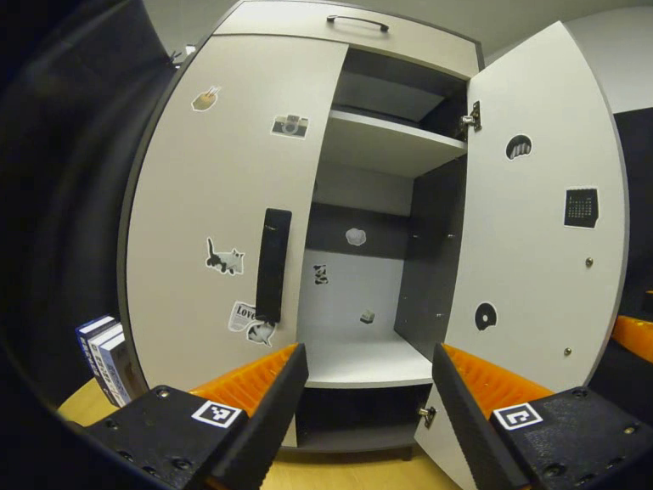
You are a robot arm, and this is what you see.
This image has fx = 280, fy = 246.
At what distance from the camera does the handle @ (357, 21) appear?
~0.329 metres.
At what distance from the camera does the spot at (549, 363) appear?
~0.166 metres.
At what distance from the camera does the spot at (470, 169) appear?
~0.354 metres.
